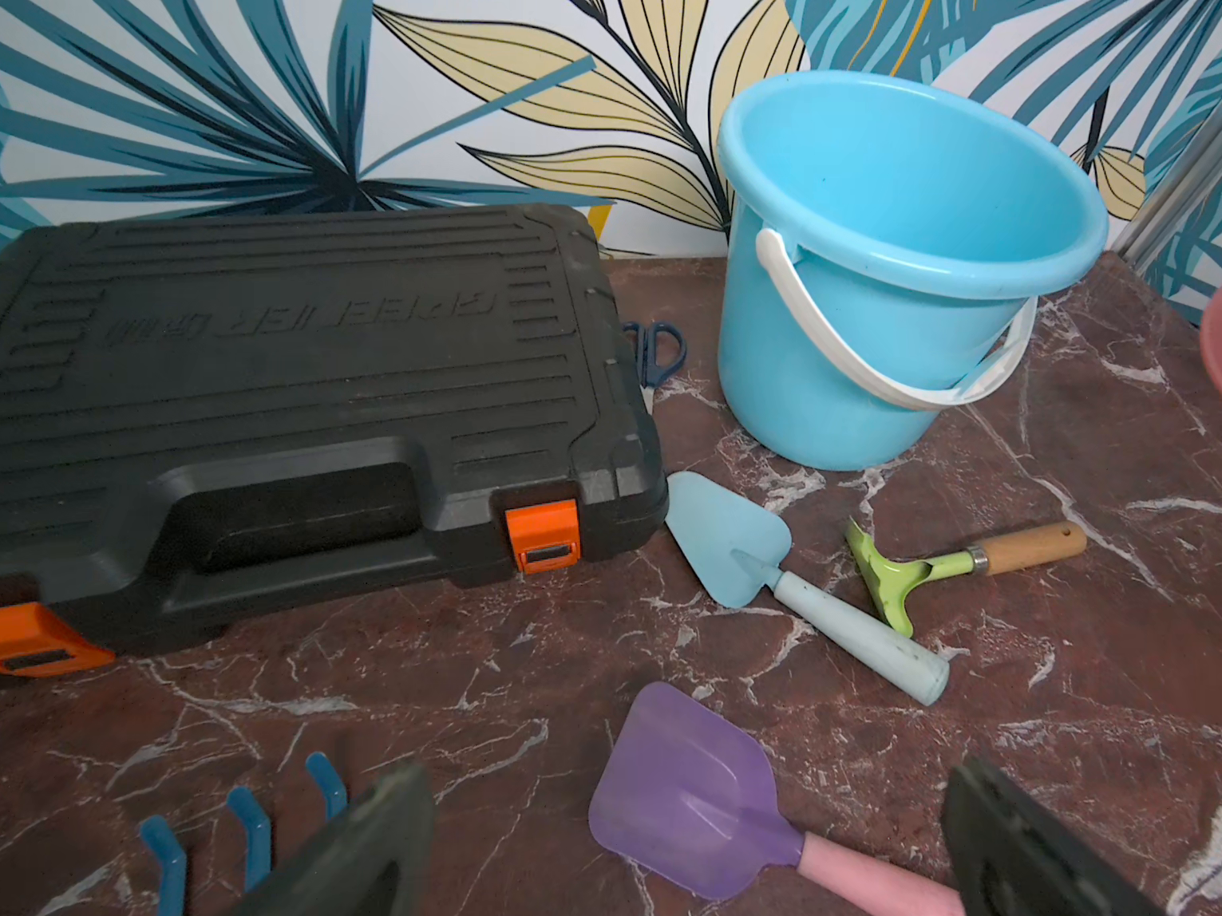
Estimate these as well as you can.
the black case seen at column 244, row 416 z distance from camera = 27.7 cm
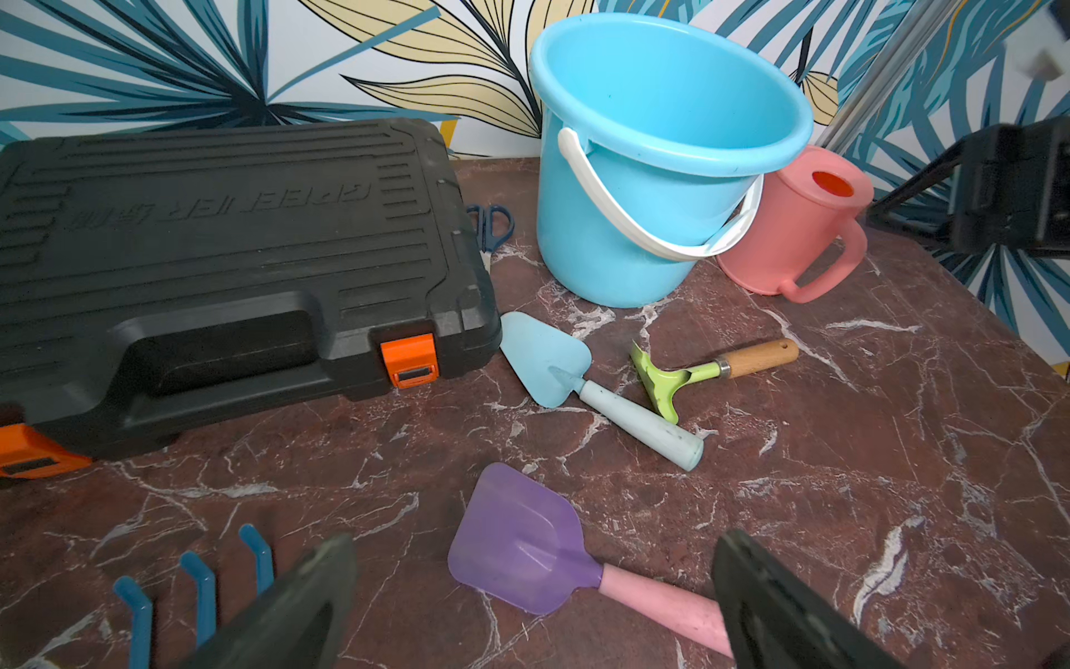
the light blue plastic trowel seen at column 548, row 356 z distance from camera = 34.9 cm
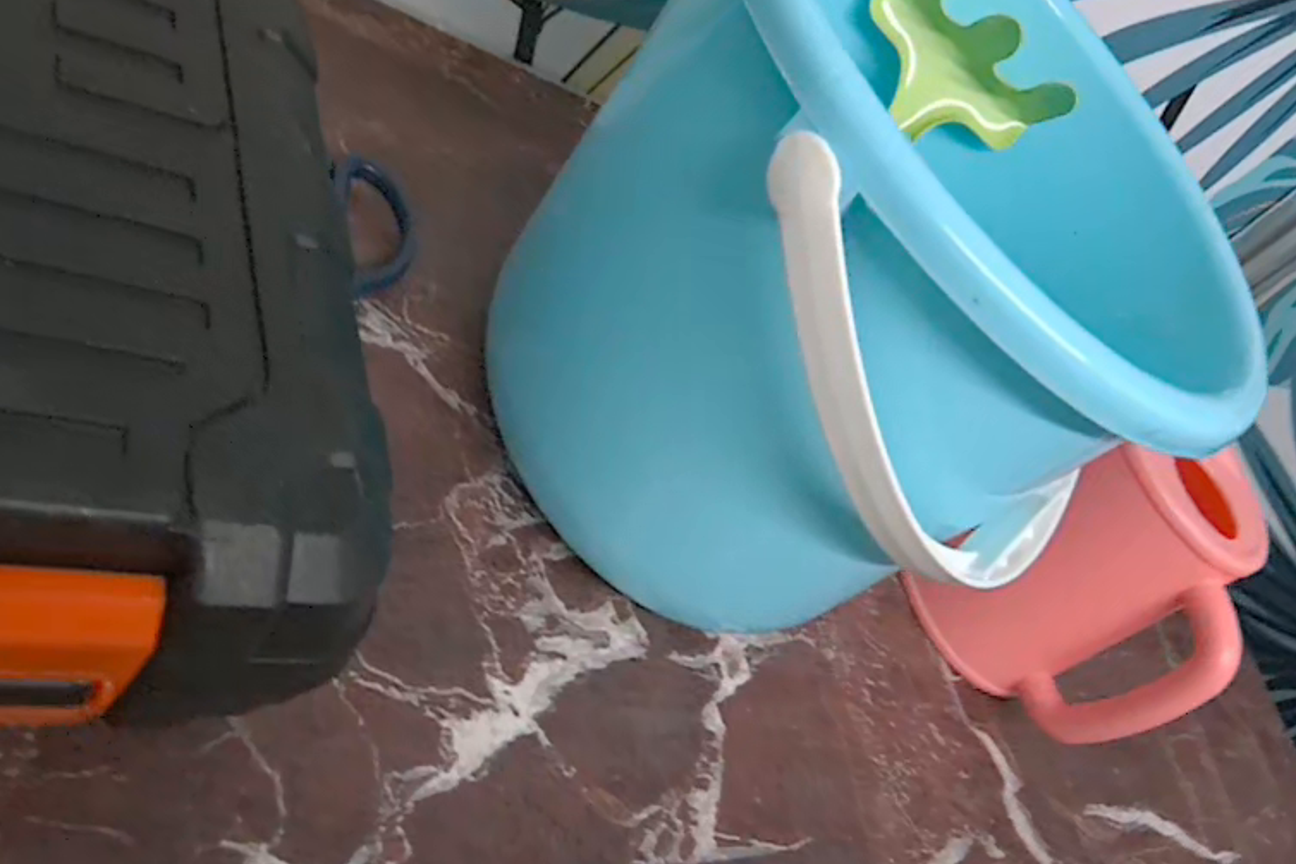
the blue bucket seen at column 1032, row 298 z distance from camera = 25.9 cm
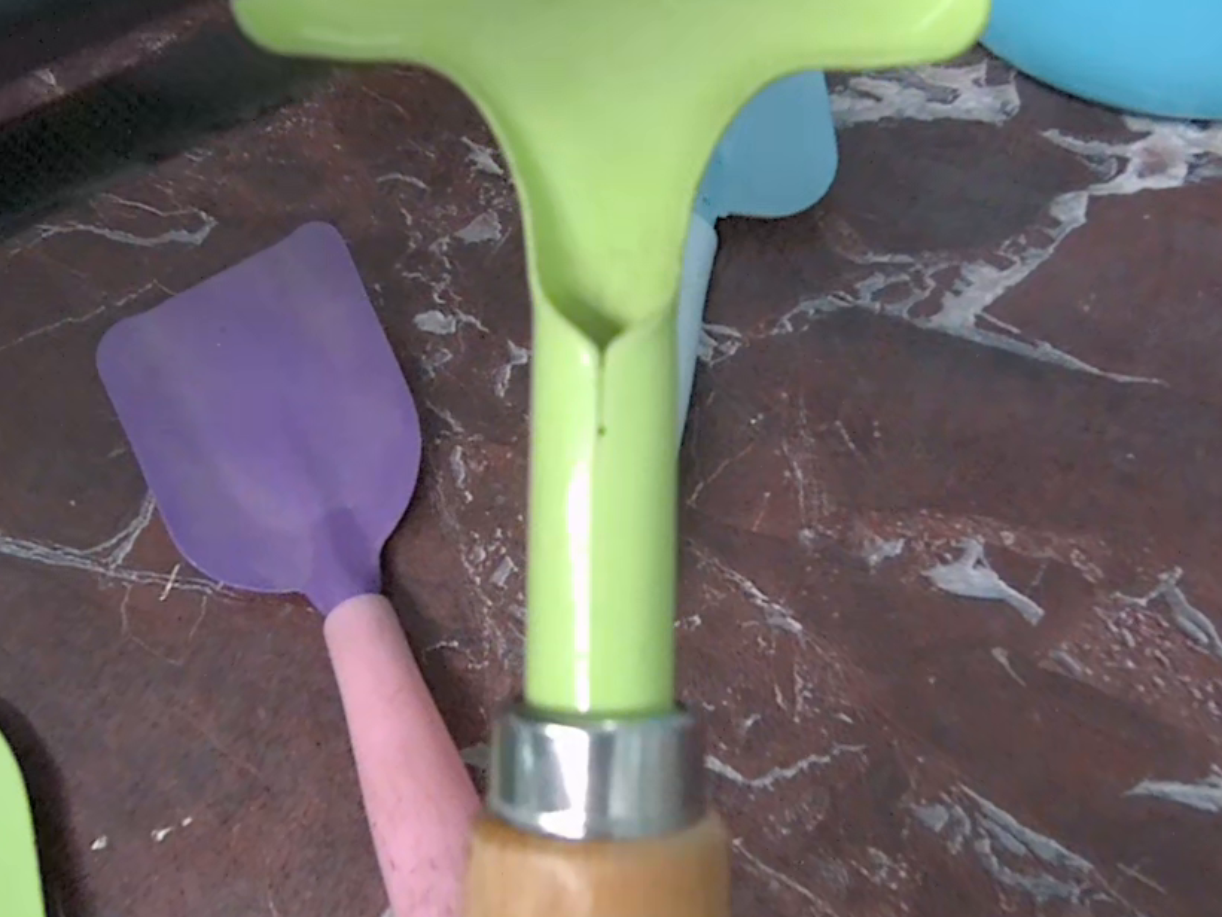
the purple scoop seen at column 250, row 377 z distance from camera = 27.4 cm
